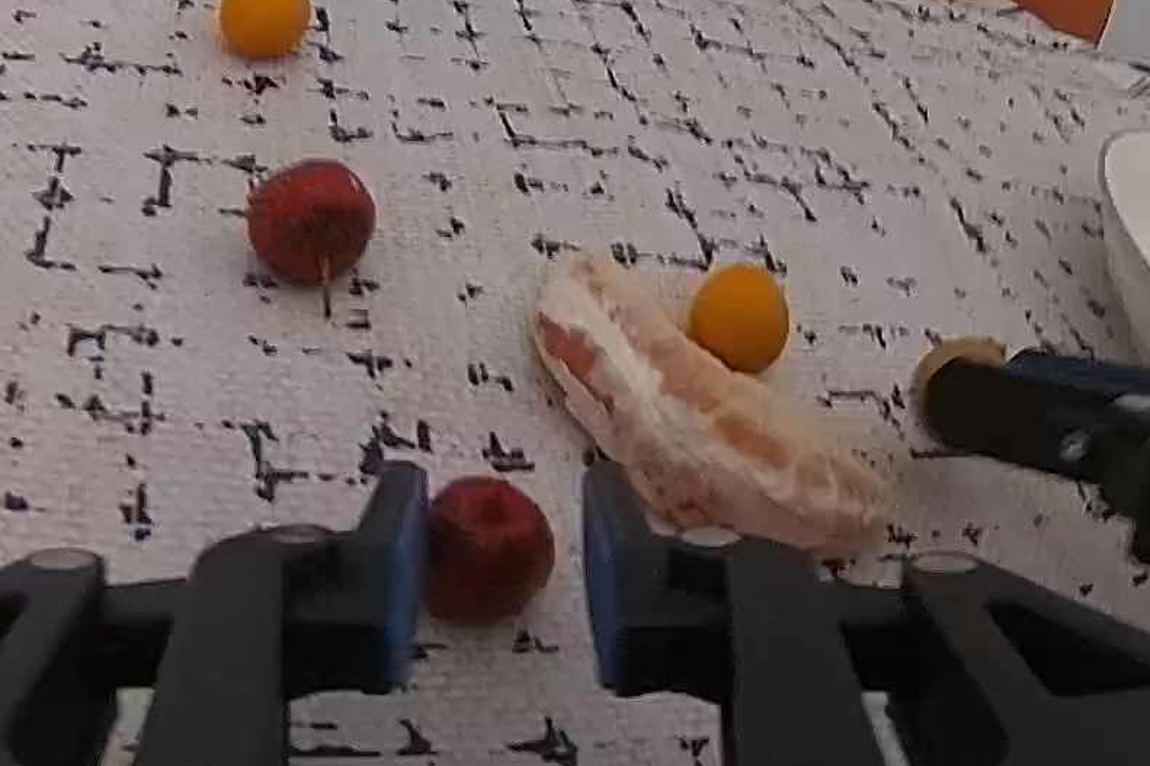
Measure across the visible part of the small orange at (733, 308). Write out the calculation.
True size ≈ 2.4 cm
Endpoints: (698, 282), (786, 347)
Size in pixels = √((786 - 698)² + (347 - 282)²) = 109 px
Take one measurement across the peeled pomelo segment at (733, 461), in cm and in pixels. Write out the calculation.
True size ≈ 8.3 cm
Endpoints: (533, 308), (855, 554)
Size in pixels = √((855 - 533)² + (554 - 308)²) = 405 px
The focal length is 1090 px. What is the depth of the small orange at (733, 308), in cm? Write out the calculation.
Distance from the camera = focal length × true size / size in pixels = 1090 × 2.4 / 109 = 24.0 cm
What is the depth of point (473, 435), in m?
0.203
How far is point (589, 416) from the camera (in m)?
0.208
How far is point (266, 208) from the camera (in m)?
0.209
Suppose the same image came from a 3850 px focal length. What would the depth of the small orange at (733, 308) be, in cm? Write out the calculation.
Distance from the camera = focal length × true size / size in pixels = 3850 × 2.4 / 109 = 84.8 cm
